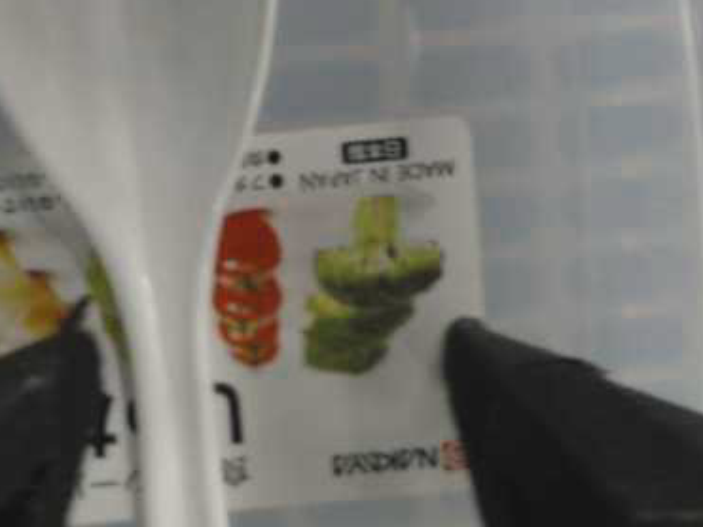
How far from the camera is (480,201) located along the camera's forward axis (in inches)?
6.47

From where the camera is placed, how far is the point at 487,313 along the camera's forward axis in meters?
0.165

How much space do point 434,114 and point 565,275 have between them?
0.028m

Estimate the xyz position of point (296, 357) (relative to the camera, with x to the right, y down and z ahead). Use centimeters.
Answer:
(-0.7, 1.2, 15.9)

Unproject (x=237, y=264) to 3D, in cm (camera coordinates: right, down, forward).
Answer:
(-1.5, 0.0, 15.7)

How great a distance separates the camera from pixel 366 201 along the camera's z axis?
0.159 m

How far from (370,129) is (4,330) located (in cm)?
5.5

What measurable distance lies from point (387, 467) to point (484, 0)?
63 millimetres

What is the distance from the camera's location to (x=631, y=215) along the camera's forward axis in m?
0.166

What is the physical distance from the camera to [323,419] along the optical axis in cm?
16.0

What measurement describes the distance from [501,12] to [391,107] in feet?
0.063

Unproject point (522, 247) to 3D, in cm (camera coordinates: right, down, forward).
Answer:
(2.3, -0.2, 16.6)

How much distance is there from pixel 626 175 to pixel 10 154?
8.2 cm

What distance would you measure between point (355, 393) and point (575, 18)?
0.058 m

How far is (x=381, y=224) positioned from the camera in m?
0.159

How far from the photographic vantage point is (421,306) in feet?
0.524

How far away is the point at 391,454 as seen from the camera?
6.34 inches

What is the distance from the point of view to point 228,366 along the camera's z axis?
15.8 cm
